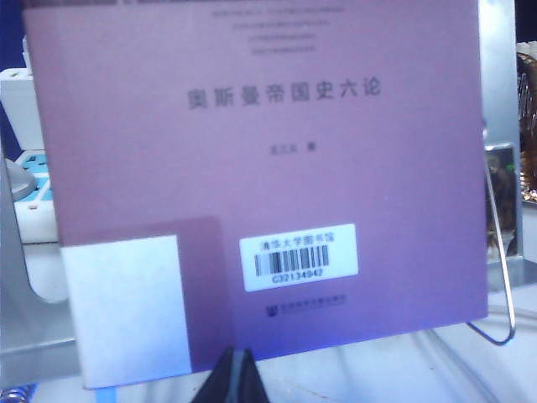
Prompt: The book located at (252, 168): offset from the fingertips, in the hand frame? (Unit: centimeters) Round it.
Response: Right: 0 cm / up: 3 cm / forward: 5 cm.

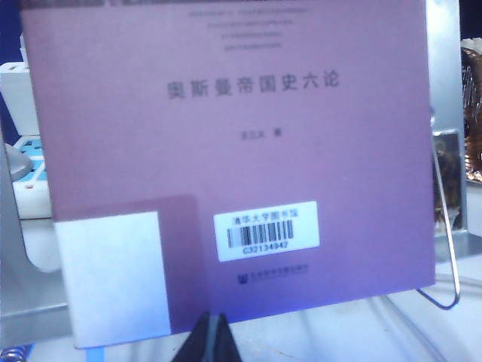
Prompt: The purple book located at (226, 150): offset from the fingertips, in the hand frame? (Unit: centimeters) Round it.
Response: Right: 0 cm / up: 3 cm / forward: 5 cm.

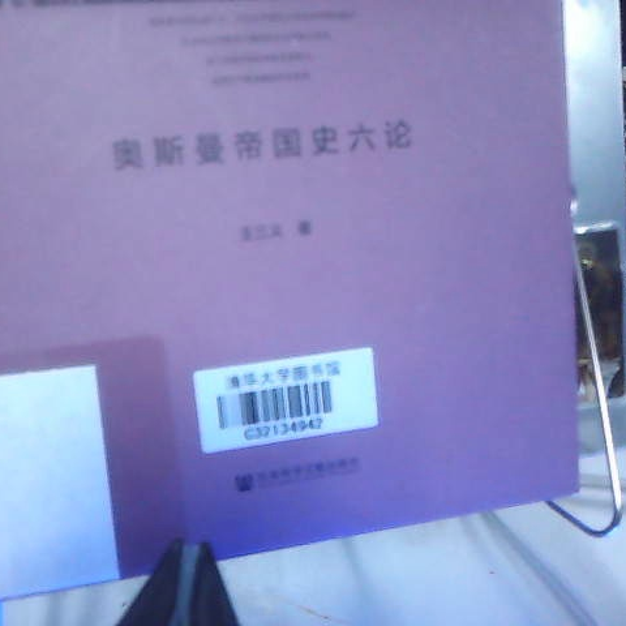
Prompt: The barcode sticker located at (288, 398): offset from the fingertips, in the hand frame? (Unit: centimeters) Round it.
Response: Right: 2 cm / up: 0 cm / forward: 4 cm.

